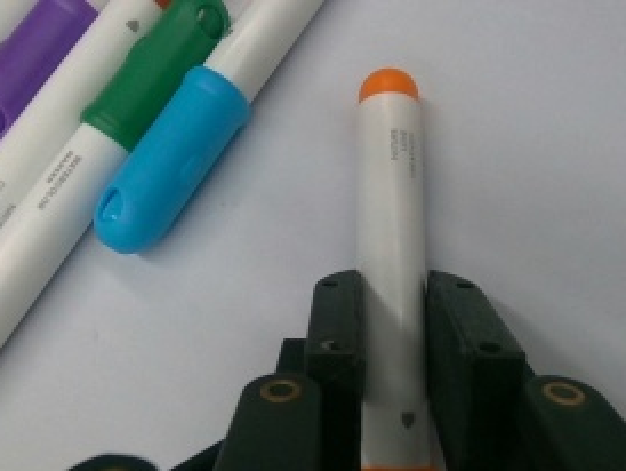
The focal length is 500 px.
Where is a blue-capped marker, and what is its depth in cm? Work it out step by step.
Pixel: (149, 190)
Edges: (175, 95), (233, 136)
Size in the image = sqrt((233 - 175)^2 + (136 - 95)^2) = 71 px
Real size: about 1.6 cm
Depth = focal length * real size / size in the image = 500 * 1.6 / 71 = 11.3 cm
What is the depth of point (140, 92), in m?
0.120
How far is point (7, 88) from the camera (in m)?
0.124
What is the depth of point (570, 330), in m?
0.111
